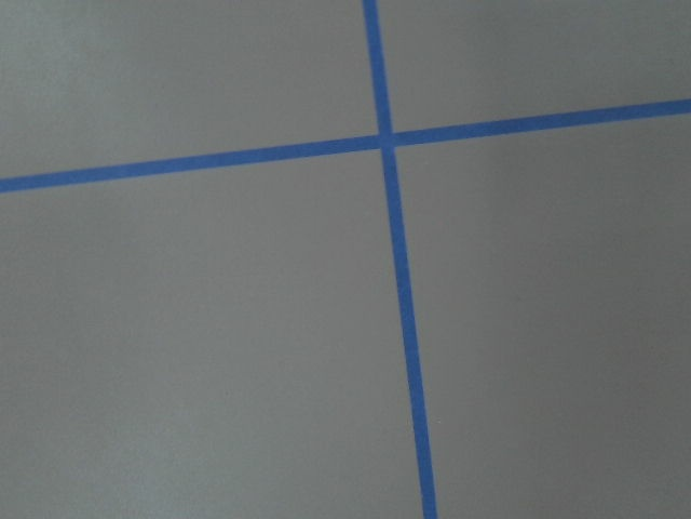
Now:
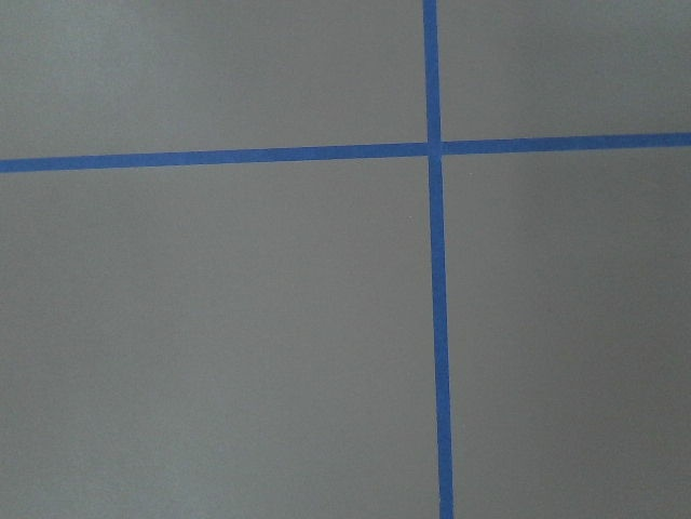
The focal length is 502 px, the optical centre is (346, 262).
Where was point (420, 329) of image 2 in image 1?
[387, 328]
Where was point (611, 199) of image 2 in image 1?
[571, 178]
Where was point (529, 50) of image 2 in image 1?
[476, 29]
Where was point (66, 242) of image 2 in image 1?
[9, 270]
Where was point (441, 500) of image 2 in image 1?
[422, 498]
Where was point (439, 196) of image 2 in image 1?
[396, 189]
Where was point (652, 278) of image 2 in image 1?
[618, 255]
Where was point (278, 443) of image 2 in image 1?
[251, 458]
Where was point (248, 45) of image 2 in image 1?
[182, 46]
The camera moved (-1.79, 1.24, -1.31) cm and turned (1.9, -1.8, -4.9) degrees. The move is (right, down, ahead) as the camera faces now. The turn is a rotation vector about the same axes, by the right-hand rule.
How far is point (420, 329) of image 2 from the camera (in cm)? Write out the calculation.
Same point in image 1: (387, 328)
Lens distortion: small
With the camera's turn undone = (387, 328) rotated by (-1.9, 1.8, 4.9) degrees = (397, 349)
Parallax in x = 397 - 420 = -23 px
Pixels from centre = 397 - 346 = 51 px
Depth = (focal length * move right - pixels from centre * move ahead) / parallax = (502 * (-1.79) - 51 * (-1.31)) / (-23) = (-898.58 - (-66.81)) / (-23) = -831.77 / (-23) = 36.2 cm
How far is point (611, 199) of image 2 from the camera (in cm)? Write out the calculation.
Same point in image 1: (571, 178)
Lens distortion: small
With the camera's turn undone = (571, 178) rotated by (-1.9, 1.8, 4.9) degrees = (595, 214)
Parallax in x = 595 - 611 = -16 px
Pixels from centre = 595 - 346 = 249 px
Depth = (focal length * move right - pixels from centre * move ahead) / parallax = (502 * (-1.79) - 249 * (-1.31)) / (-16) = (-898.58 - (-326.19)) / (-16) = -572.39 / (-16) = 35.8 cm
